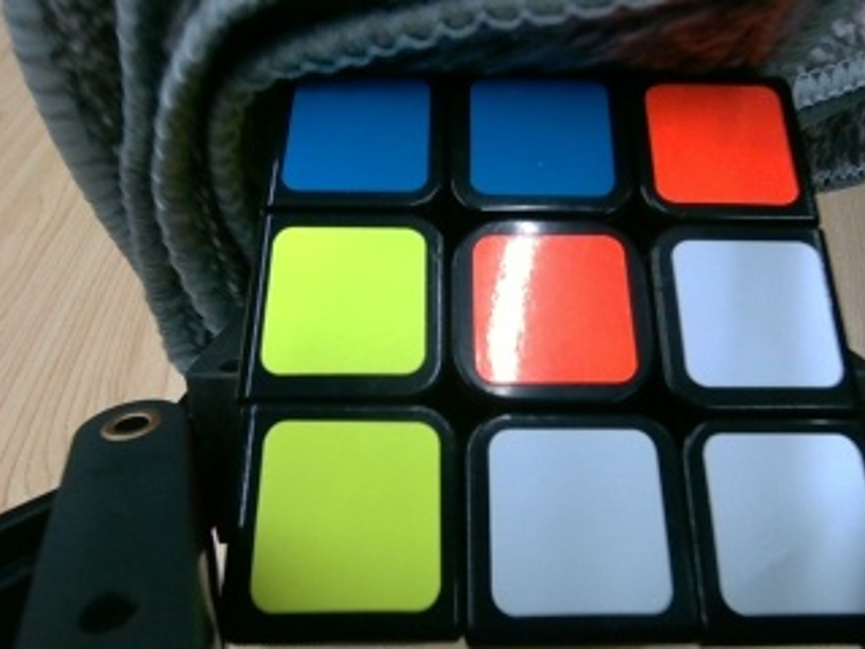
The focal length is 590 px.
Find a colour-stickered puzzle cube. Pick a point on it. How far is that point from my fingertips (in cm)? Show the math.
Where the fingertips would meet: at (514, 335), depth ≈ 11.2 cm
Colour-stickered puzzle cube: at (552, 352), depth ≈ 6.9 cm
Ahead = object depth - fingertip depth = 6.9 - 11.2 = -4.3 cm
Right of the fingertips ≈ 0.1 cm
Down from the fingertips ≈ 0.1 cm
Total distance = √(ahead² + right² + down²) = √((-4.3)² + 0.1² + 0.1²) = 4.3 cm
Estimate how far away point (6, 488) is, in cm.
19.5
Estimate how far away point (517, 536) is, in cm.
6.3
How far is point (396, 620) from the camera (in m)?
0.061
